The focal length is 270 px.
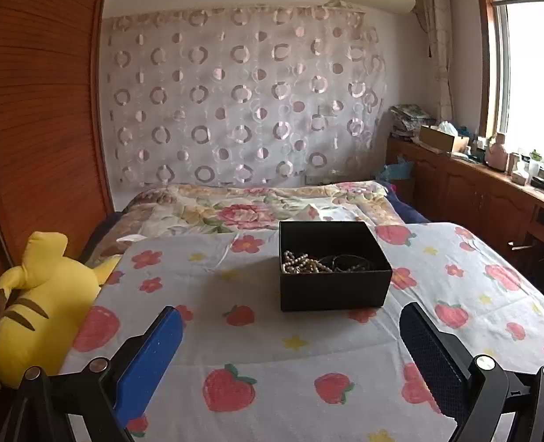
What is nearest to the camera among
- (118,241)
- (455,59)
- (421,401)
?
(421,401)

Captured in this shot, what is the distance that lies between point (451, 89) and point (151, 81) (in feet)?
7.999

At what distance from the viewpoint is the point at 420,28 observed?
5.803ft

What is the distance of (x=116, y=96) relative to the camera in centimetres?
175.3

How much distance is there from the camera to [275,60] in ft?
6.031

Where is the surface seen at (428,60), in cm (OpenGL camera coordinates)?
(137.8, 148.1, -183.2)

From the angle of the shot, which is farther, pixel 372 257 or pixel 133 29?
pixel 133 29

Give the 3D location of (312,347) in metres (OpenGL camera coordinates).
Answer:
(0.040, -0.130, -0.256)

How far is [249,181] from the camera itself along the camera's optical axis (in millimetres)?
2229

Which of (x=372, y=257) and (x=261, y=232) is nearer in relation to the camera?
(x=372, y=257)

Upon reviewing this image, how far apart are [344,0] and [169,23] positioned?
142.4cm

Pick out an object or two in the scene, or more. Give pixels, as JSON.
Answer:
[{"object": "wooden wardrobe", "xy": [42, 108]}, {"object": "pearl-like bead strand", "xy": [303, 262]}]

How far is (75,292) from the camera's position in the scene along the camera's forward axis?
1.619 feet

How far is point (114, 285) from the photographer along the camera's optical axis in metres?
0.345

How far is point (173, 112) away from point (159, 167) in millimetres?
468

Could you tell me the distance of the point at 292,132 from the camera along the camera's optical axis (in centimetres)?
210.3

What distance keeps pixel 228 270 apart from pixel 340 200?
1.092 meters

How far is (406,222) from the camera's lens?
114.7cm
